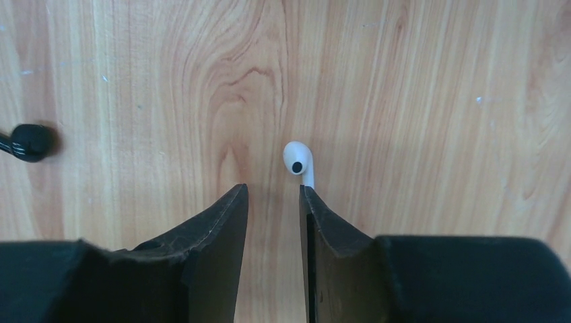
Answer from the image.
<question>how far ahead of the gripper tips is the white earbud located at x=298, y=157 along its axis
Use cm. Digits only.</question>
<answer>1.9</answer>
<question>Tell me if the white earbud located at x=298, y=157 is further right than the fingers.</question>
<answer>yes</answer>
